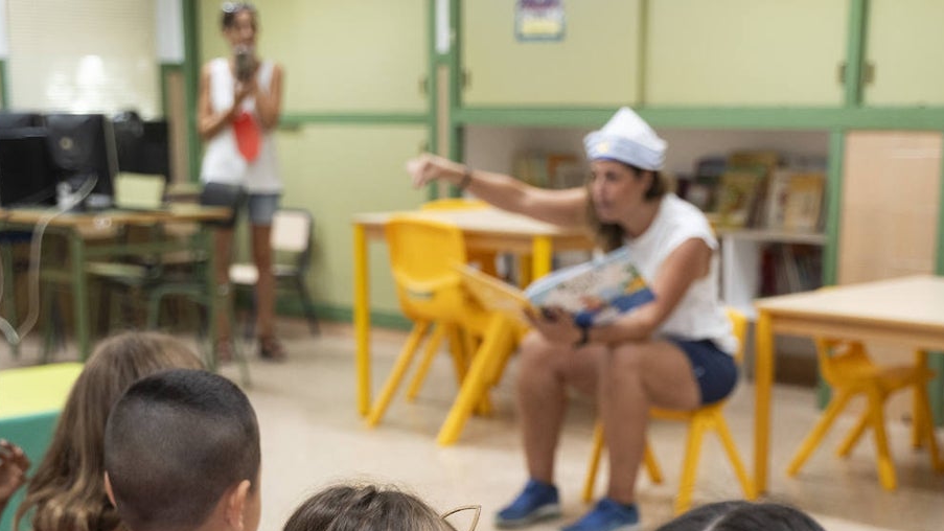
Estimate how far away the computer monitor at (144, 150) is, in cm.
641.8
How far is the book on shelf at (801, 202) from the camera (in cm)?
582.0
